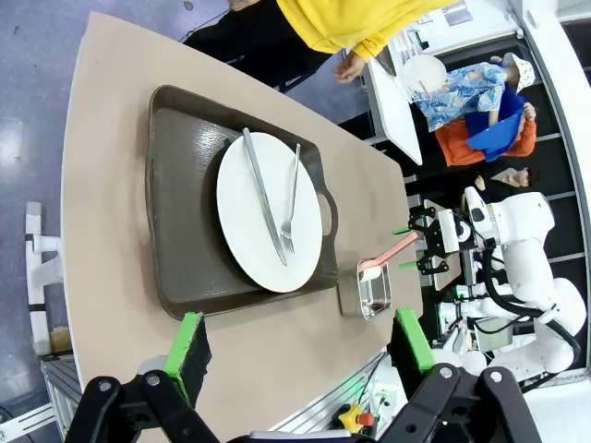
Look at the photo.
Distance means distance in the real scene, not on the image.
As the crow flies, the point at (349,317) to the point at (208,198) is 15.3 inches.
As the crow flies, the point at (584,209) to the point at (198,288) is 177.3 inches.
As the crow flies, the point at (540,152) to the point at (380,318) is 156.2 inches.
